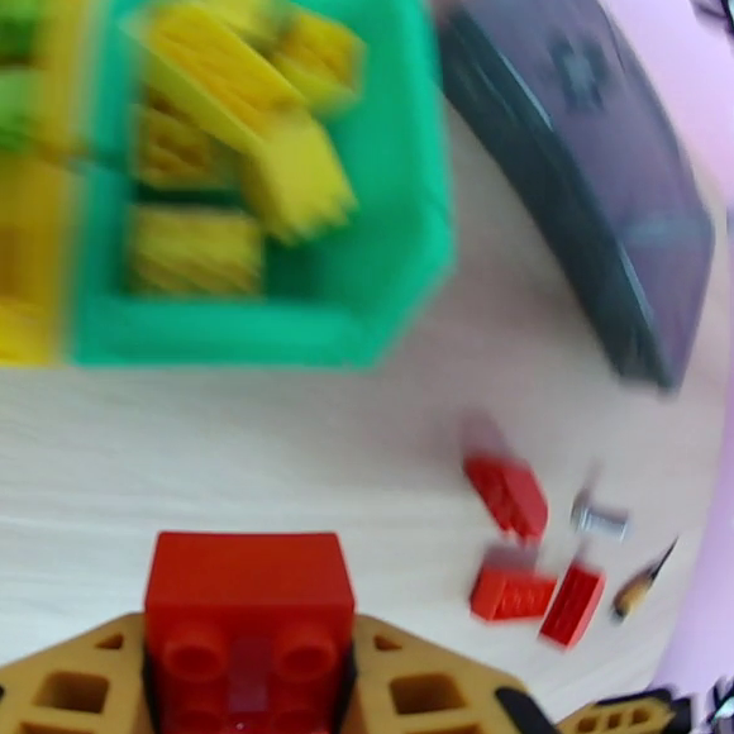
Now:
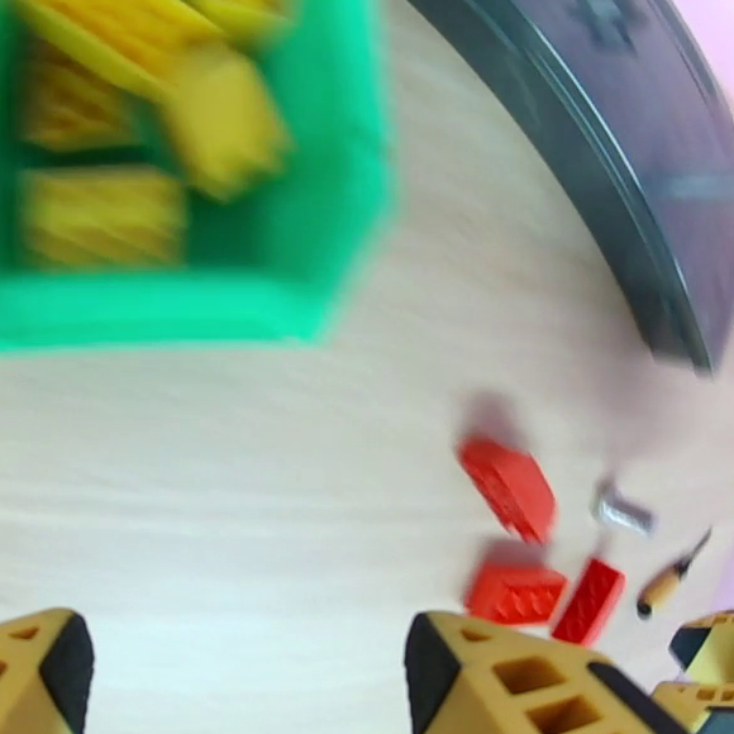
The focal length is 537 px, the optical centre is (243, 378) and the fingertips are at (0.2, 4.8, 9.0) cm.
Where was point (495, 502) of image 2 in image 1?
[494, 509]
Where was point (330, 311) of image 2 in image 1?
[384, 342]
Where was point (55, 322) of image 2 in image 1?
[167, 340]
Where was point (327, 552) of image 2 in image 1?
[355, 554]
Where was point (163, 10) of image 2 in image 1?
[259, 74]
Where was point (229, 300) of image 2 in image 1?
[315, 329]
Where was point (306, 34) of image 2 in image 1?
[373, 108]
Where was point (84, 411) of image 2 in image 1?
[157, 426]
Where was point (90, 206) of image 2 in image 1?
[188, 241]
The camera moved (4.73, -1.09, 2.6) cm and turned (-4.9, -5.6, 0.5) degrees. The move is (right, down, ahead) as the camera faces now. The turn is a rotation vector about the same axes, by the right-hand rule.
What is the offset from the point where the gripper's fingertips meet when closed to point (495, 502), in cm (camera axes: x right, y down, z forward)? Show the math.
Match in image 1: (494, 509)
Lens distortion: too large to triangulate
Depth by eye ≈ 23.2 cm
Right of the camera ≈ 12.2 cm
Down from the camera ≈ 6.0 cm
Offset = (right, down, depth) - fingertips = (12.2, 6.0, 23.2) - (0.2, 4.8, 9.0) = (12.0, 1.2, 14.2) cm
Between the fingers? no
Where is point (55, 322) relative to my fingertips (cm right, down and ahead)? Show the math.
Match in image 1: (167, 340)
Lens distortion: small
With the camera's turn undone = (167, 340) rotated by (4.9, 5.6, -0.5) degrees = (219, 294)
Disparity in x = 219 - 55 = 164 px
Pixels from centre = 219 - 243 = -24 px
Depth = (focal length · move right - pixels from centre · move ahead) / disparity = (537 · 4.73 - (-24) · 2.6) / 164 = (2540.01 - (-62.4)) / 164 = 2602.41 / 164 = 15.9 cm
Right of the camera ≈ -5.9 cm
Down from the camera ≈ -1.8 cm
Offset = (right, down, depth) - fingertips = (-5.9, -1.8, 15.9) - (0.2, 4.8, 9.0) = (-6.1, -6.6, 6.9) cm
Between the fingers? no
